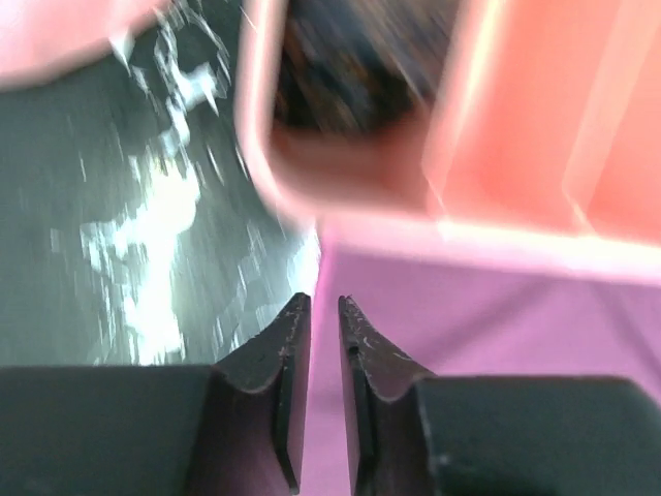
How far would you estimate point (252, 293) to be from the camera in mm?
207

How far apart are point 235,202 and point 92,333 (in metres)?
0.099

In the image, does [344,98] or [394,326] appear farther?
[394,326]

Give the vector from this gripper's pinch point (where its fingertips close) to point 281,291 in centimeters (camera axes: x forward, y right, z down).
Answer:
(6.0, -2.4, 0.1)

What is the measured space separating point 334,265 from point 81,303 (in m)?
0.125

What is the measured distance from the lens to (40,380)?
0.033 meters

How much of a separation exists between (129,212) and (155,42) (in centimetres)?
7.3

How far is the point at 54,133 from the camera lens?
165 millimetres

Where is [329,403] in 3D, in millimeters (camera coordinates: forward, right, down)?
(242, -1, 91)

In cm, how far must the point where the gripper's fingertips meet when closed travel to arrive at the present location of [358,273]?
6.8

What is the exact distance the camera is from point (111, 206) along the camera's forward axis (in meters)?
0.179

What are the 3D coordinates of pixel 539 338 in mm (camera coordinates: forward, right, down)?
(253, 131, 55)

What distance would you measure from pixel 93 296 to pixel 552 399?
20.9 centimetres

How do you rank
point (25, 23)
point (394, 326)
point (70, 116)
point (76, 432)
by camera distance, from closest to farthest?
point (76, 432)
point (25, 23)
point (70, 116)
point (394, 326)

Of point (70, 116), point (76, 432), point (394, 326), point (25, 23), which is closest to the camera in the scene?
point (76, 432)

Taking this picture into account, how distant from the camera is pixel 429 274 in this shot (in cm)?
22.1

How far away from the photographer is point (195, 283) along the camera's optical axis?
7.86 inches

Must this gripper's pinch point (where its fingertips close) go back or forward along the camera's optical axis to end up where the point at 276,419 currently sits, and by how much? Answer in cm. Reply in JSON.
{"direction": "back", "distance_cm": 9.4}

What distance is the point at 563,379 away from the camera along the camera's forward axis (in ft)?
0.110

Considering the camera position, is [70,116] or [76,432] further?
[70,116]

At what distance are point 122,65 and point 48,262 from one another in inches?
3.76

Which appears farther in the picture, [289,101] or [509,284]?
[509,284]

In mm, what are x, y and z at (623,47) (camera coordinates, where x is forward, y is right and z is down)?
(163, 119, -84)

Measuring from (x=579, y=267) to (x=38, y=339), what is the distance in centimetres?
29.5

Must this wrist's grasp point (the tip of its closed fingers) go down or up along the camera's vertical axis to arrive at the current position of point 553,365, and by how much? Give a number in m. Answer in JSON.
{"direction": "down", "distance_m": 0.056}

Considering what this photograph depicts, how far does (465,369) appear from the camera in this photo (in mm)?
251

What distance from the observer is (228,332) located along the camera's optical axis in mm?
213
